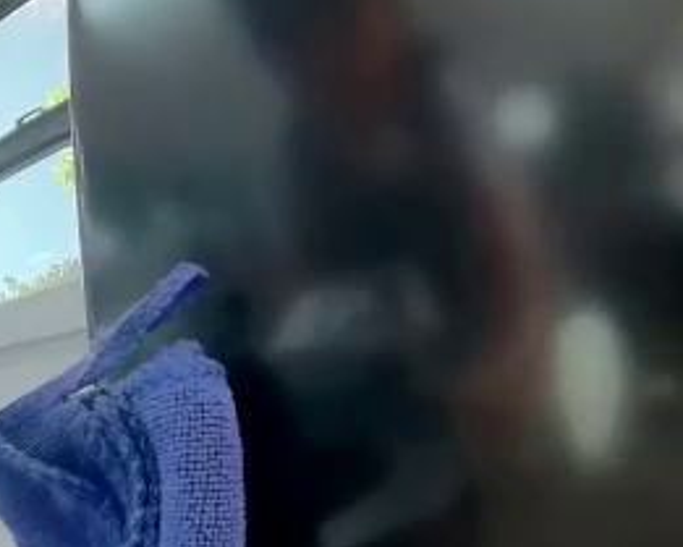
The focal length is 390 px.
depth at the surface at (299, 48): 11.1 centimeters
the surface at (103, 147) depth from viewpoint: 11.3 centimeters
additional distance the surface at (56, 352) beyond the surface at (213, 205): 51.0 centimeters
